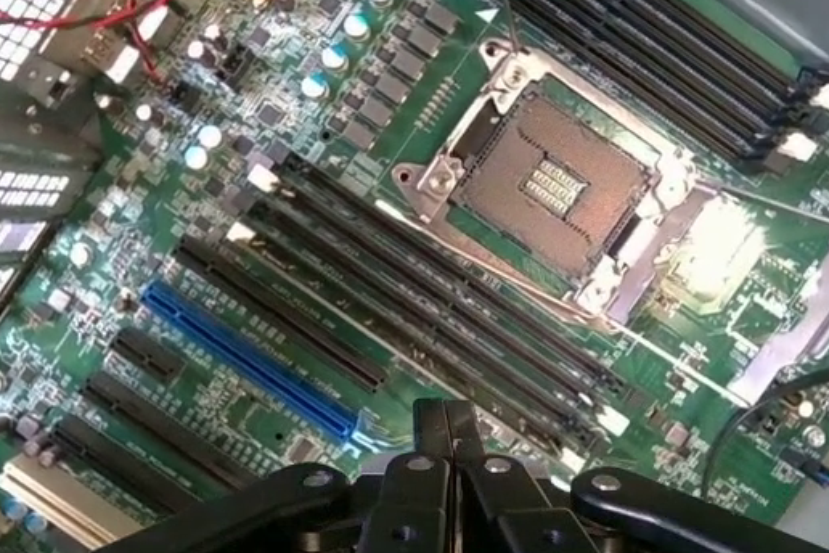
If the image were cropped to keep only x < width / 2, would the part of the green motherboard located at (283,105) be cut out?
no

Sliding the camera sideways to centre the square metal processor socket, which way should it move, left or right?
right

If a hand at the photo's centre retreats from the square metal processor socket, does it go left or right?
left

